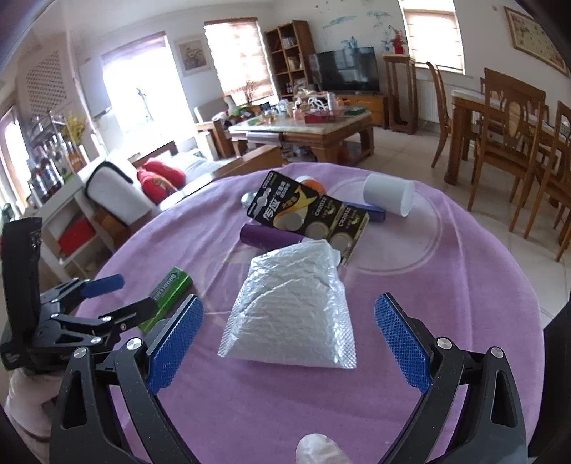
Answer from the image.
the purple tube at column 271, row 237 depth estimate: 220 mm
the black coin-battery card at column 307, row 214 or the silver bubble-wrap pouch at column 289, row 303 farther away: the black coin-battery card
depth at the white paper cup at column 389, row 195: 222 mm
